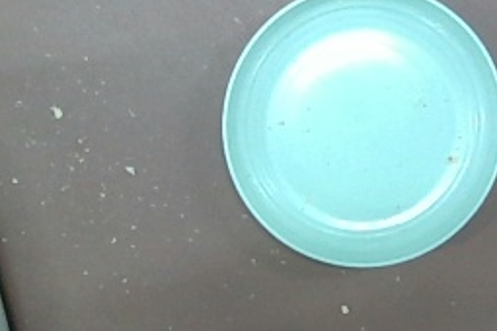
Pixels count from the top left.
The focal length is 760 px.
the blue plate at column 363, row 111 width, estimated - 198 millimeters
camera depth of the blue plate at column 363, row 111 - 542 millimeters
